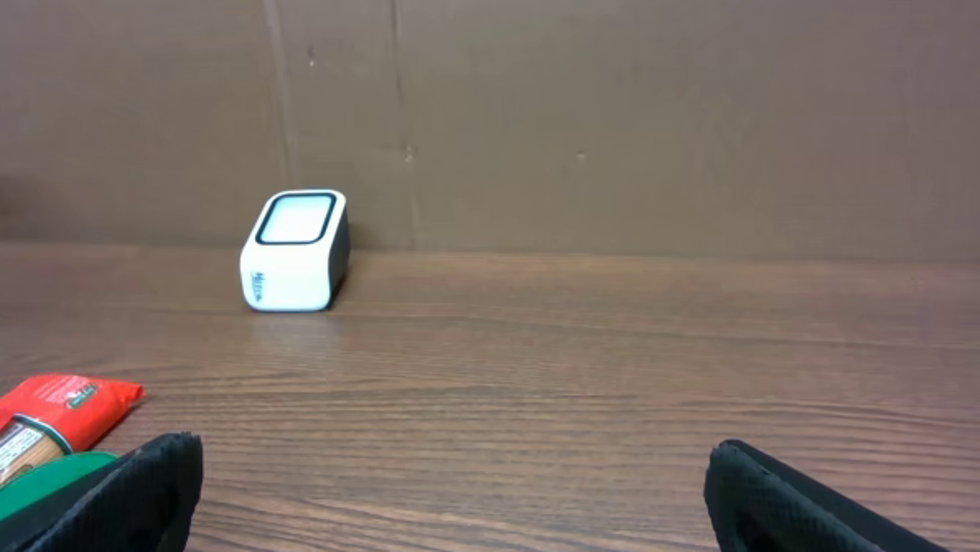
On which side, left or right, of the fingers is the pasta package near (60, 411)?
Left!

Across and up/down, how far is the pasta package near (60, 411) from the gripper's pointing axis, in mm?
The gripper should go 266 mm to the left and 164 mm down.

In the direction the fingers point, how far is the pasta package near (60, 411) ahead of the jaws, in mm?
210 mm more.

